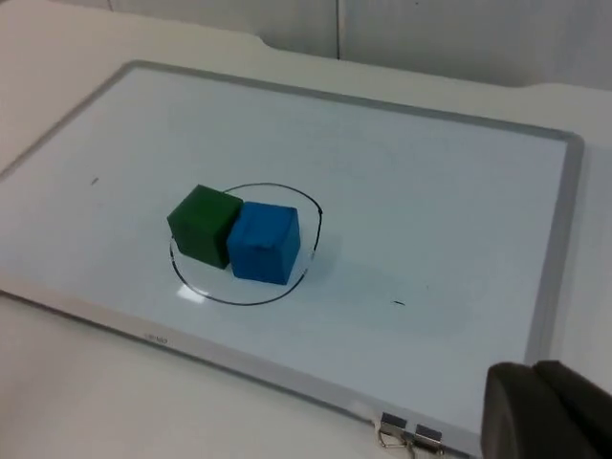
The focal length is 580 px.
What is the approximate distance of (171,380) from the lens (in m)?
0.454

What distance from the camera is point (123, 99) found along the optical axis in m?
0.739

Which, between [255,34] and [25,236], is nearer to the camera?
[25,236]

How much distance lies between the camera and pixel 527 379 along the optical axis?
0.107 metres

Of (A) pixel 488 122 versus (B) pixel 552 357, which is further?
(A) pixel 488 122

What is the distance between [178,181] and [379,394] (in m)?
0.320

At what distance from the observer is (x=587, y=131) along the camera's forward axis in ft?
2.094

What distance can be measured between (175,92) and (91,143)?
0.131 meters

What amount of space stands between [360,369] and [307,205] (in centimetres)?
19.3

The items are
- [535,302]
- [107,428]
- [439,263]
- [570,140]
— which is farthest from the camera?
[570,140]

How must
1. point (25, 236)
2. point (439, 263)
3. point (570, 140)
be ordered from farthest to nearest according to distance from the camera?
1. point (570, 140)
2. point (25, 236)
3. point (439, 263)

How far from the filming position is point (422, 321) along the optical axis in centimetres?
47.2

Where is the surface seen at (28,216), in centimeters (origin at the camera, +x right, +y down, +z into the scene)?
(-27.9, -3.0, 59.4)

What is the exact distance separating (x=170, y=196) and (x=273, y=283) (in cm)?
16.7

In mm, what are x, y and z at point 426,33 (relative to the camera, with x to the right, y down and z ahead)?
(154, -270, 746)

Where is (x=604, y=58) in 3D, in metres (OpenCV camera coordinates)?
(0.343, -0.214, 0.672)

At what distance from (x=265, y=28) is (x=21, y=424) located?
0.624 meters

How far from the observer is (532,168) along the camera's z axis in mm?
594

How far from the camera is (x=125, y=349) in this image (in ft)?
1.564

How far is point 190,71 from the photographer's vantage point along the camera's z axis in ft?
2.544

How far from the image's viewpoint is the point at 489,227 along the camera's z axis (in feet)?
1.776

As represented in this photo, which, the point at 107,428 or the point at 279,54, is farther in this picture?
the point at 279,54

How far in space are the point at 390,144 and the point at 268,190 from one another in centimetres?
14.7
